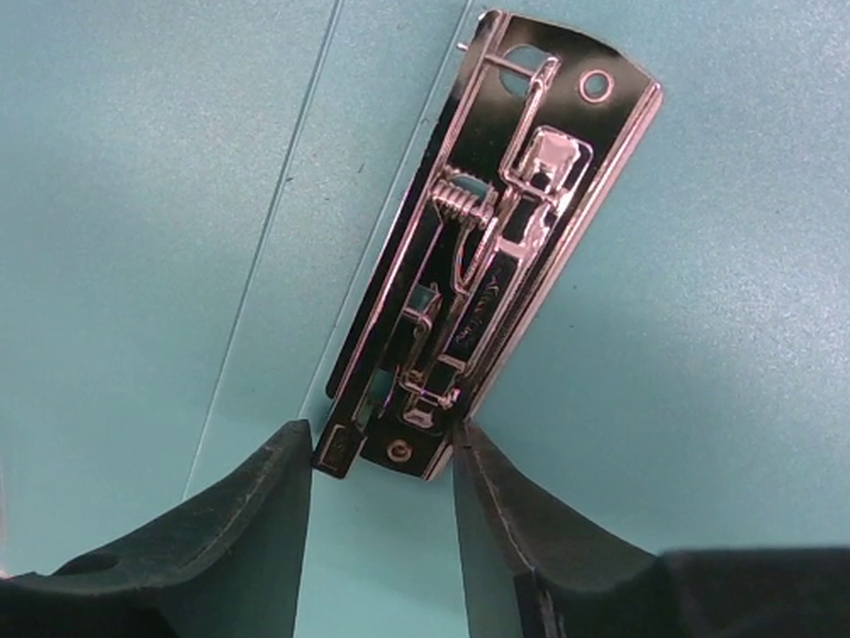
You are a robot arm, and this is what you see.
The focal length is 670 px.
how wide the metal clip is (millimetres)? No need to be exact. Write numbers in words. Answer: Thirty-two millimetres.
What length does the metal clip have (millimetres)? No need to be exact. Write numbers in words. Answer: One hundred six millimetres.
